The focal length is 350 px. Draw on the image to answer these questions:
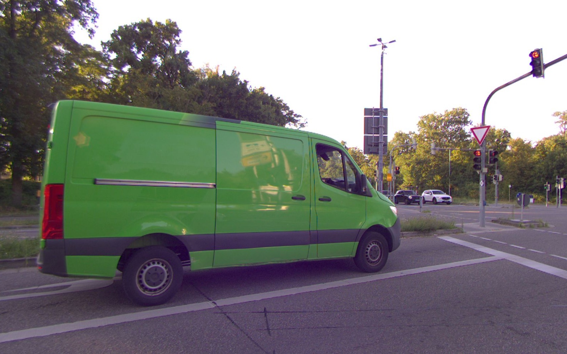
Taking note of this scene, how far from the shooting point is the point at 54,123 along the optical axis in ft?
12.7

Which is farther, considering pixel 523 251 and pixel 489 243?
pixel 489 243

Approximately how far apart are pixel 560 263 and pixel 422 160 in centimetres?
7343

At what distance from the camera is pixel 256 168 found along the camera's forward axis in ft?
16.5

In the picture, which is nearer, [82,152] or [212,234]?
[82,152]

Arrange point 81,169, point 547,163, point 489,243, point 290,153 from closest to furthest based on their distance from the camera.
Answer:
point 81,169, point 290,153, point 489,243, point 547,163

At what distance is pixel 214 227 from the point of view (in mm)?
4656

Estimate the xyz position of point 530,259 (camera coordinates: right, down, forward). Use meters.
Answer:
(5.09, 1.63, 7.18)

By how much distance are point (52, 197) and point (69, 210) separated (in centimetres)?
21

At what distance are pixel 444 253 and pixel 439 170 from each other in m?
71.6

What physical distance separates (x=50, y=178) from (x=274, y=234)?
2817 mm

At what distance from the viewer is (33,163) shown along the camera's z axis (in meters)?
3.75

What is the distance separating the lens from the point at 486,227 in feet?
42.7

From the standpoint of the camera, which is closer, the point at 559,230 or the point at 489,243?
the point at 489,243

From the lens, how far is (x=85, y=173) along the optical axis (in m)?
3.96

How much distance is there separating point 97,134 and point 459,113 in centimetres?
8298

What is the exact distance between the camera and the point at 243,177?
4924 millimetres

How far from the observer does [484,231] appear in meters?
11.7

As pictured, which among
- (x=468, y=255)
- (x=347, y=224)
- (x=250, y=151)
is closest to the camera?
(x=250, y=151)

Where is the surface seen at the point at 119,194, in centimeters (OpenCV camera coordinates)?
(-189, 20, 410)

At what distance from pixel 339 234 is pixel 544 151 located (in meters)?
68.1

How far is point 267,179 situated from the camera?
202 inches

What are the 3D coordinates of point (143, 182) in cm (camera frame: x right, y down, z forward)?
(-167, 7, 424)
